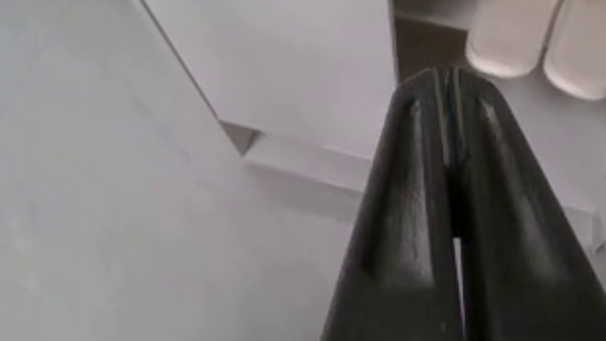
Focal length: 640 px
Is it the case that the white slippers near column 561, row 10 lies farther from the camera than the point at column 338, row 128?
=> No.
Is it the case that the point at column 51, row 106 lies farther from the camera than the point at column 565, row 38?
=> Yes.
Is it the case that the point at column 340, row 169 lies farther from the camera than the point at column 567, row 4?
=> Yes.
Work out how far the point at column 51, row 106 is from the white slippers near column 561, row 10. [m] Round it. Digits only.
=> 0.83
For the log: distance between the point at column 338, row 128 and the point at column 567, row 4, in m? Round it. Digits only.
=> 0.34
